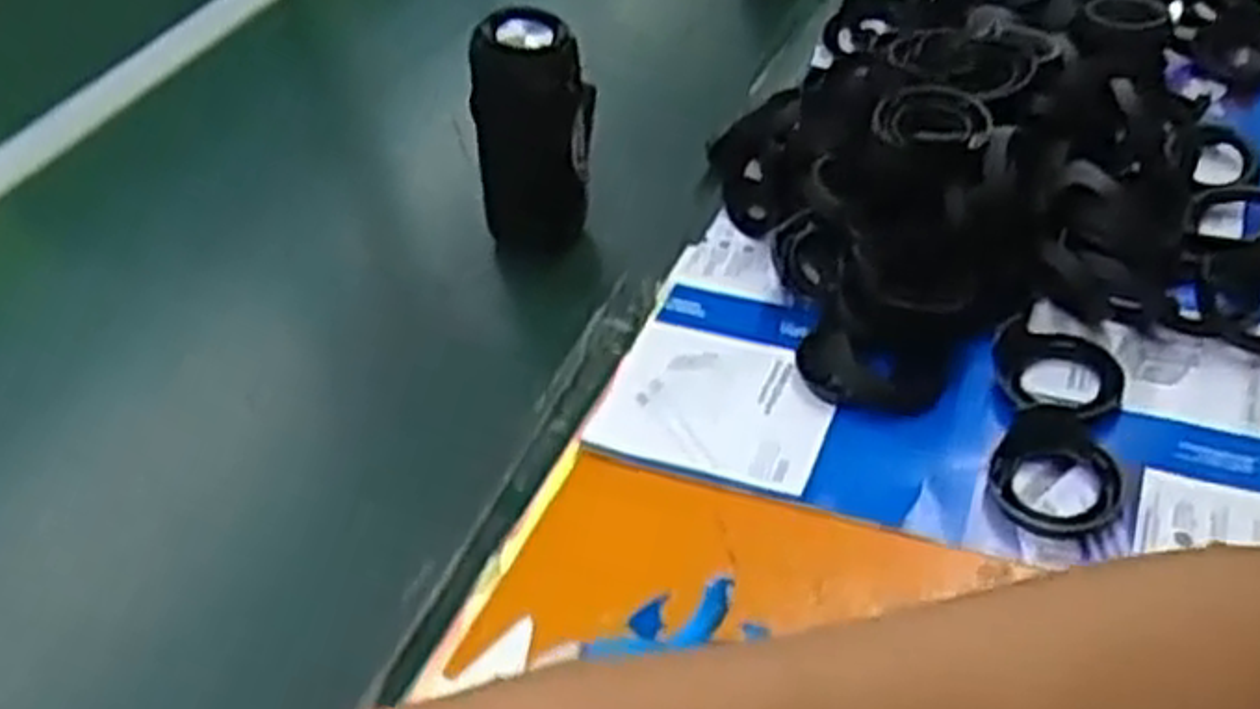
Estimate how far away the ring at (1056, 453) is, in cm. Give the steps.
Opposite edges: (987, 473), (1121, 474)
Actual size: about 6.3 cm
Size in pixels = sqrt((1121 - 987)^2 + (474 - 473)^2) = 134 px
Focal length: about 1300 px
Distance from the camera = focal length * actual size / size in pixels = 1300 * 6.3 / 134 = 61.1 cm
